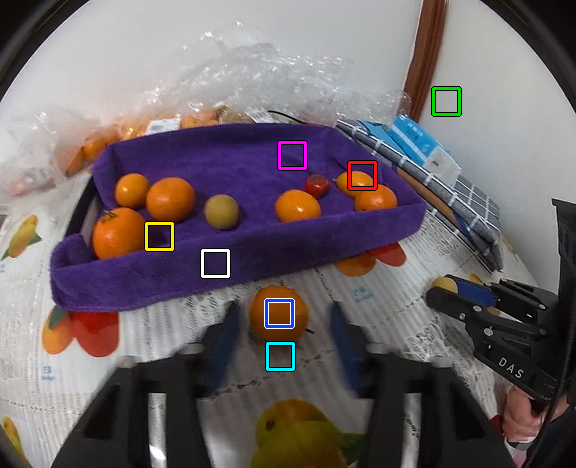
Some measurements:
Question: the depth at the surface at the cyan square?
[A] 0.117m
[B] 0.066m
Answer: [A]

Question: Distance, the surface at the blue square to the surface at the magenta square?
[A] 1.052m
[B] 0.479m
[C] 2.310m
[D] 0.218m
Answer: [D]

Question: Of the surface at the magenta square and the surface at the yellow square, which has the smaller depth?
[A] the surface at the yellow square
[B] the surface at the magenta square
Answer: [A]

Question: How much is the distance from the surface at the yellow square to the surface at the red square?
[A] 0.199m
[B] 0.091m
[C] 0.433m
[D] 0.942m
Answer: [A]

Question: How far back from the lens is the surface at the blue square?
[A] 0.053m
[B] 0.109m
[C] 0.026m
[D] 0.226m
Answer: [B]

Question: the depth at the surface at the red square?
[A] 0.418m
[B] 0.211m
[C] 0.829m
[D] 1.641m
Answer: [B]

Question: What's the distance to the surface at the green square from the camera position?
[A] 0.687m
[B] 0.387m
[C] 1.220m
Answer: [B]

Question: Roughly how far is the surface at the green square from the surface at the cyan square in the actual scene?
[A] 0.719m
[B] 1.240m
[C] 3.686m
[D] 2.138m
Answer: [A]

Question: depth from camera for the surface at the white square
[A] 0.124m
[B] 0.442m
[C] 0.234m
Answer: [A]

